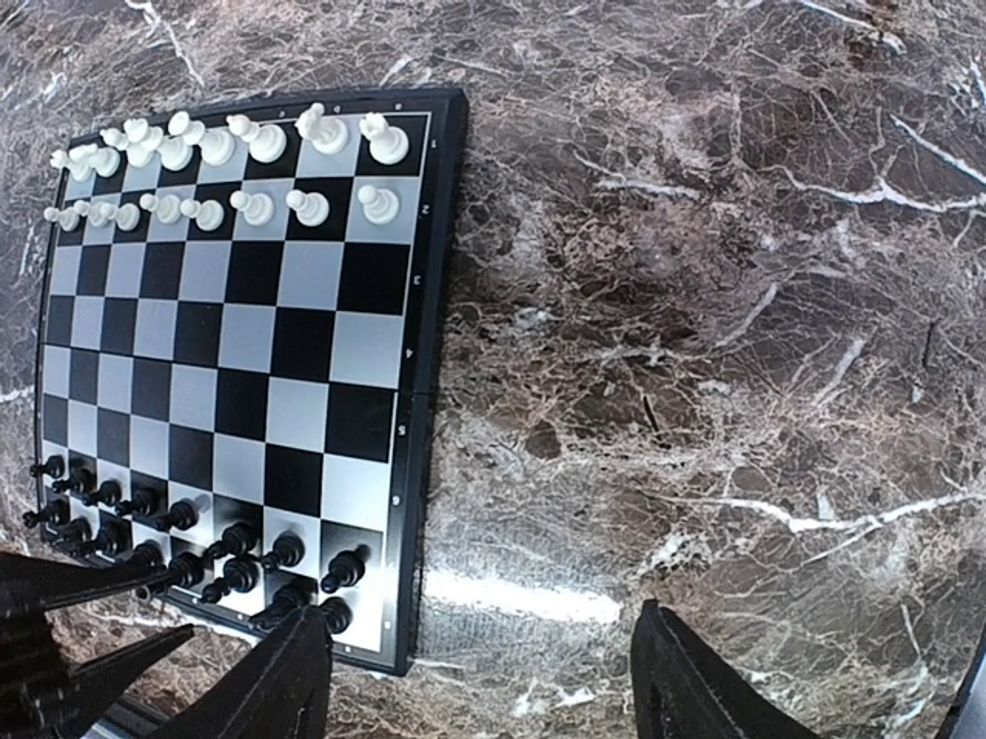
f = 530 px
Looking through the camera, the board near [241, 370] is about 23.8 centimetres away.
With the gripper as reference, the small black pawn near [285, 553] sits to the left.
The gripper's remaining advance to be level with the small black pawn near [285, 553] is 10.6 centimetres.
